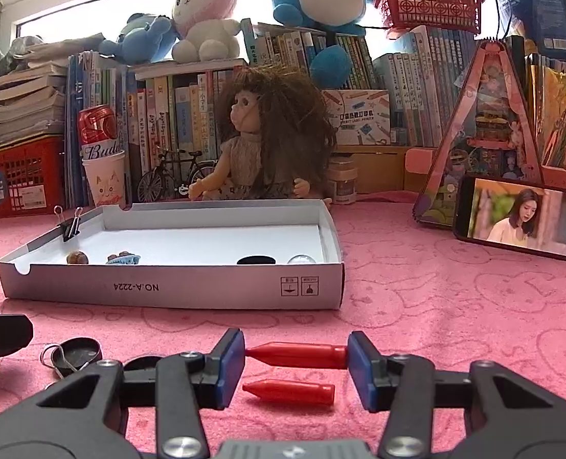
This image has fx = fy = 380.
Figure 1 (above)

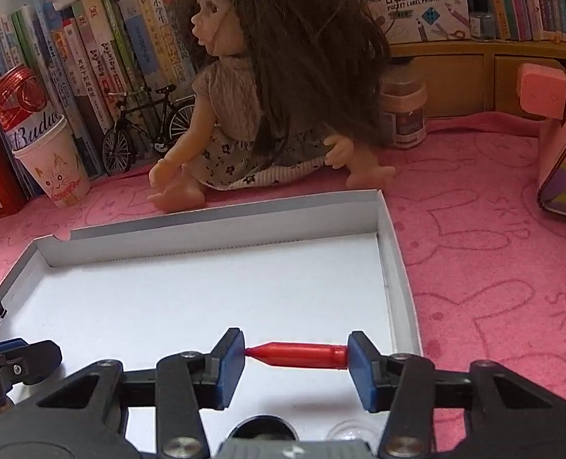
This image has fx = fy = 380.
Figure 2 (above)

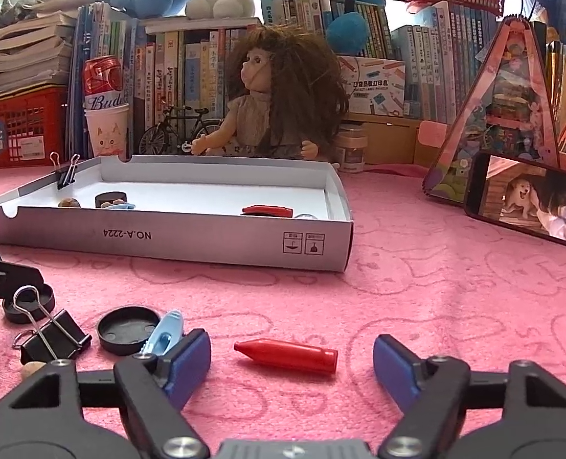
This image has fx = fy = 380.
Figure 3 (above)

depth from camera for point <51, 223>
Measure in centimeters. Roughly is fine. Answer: ~25 cm
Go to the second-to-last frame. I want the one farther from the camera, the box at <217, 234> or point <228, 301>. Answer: the box at <217, 234>
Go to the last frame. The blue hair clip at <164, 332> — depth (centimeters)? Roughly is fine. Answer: ~16 cm
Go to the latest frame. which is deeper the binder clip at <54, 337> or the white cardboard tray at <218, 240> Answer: the white cardboard tray
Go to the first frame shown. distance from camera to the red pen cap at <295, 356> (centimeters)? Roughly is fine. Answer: ~14 cm
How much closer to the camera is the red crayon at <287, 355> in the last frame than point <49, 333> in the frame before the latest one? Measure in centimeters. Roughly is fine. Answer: 8 cm
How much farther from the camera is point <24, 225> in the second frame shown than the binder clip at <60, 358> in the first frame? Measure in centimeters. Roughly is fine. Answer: 22 cm
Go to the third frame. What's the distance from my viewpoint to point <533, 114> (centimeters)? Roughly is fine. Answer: ~36 cm
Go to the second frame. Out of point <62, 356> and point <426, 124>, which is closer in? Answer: point <62, 356>
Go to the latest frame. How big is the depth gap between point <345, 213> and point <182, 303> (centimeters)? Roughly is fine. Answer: ~7 cm
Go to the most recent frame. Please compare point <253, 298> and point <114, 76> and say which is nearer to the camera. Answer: point <253, 298>
